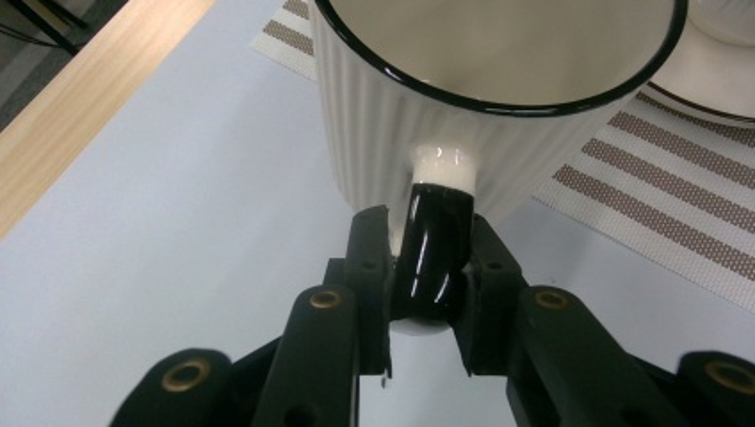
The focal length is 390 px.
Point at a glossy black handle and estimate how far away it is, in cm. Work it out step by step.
Location: (433, 257)
Endpoints: (420, 319), (448, 187)
Apparent size = √((448 − 420)² + (319 − 187)²) = 135 px
Actual size ≈ 2.5 cm
Distance from the camera = focal length × actual size / apparent size = 390 × 2.5 / 135 = 7.2 cm
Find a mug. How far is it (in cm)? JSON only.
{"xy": [449, 157], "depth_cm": 7.3}
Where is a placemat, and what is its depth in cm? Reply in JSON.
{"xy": [656, 182], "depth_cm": 20.3}
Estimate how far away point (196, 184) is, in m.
0.24
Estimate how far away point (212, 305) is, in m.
0.21
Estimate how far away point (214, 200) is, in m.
0.23
